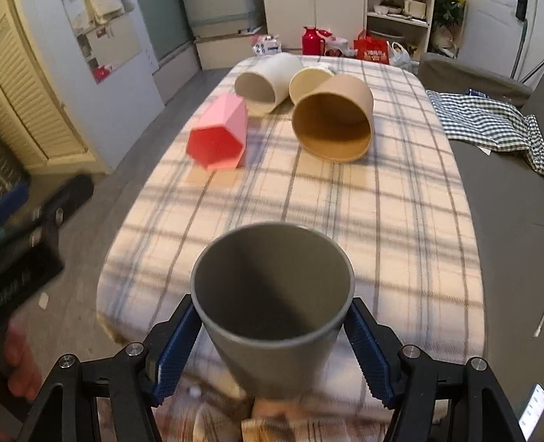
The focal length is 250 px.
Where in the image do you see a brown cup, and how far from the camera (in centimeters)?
[333, 120], 31.9 centimeters

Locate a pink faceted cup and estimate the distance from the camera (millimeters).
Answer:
(218, 139), 255 millimeters

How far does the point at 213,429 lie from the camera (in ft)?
0.43

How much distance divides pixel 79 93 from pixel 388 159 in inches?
48.82

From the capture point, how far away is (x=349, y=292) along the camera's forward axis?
0.10 m

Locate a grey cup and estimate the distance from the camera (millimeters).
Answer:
[274,307], 153 millimeters

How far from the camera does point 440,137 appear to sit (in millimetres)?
295

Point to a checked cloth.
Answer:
(491, 122)

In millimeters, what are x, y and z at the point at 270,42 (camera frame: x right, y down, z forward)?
(-10, -1245, 1445)

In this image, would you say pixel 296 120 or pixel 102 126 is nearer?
pixel 296 120

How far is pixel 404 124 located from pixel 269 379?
1.187 ft

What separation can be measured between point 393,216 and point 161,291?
0.23 meters

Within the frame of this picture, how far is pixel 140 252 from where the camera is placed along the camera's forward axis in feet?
0.78

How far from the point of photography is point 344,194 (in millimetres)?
253

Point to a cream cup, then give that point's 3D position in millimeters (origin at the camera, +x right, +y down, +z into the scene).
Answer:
(309, 81), at (50, -190, 304)

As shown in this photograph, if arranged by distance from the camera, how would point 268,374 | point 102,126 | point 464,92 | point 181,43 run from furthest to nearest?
point 181,43
point 102,126
point 464,92
point 268,374

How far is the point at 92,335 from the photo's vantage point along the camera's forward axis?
66.8cm

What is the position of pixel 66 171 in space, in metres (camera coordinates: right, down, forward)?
(-1.344, -0.347, 1.226)

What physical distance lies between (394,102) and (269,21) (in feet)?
5.42

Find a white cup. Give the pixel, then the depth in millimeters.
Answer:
(268, 81), 298 millimeters

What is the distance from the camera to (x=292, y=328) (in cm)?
15.9

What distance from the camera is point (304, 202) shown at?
0.25 metres

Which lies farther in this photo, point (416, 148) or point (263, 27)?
point (263, 27)
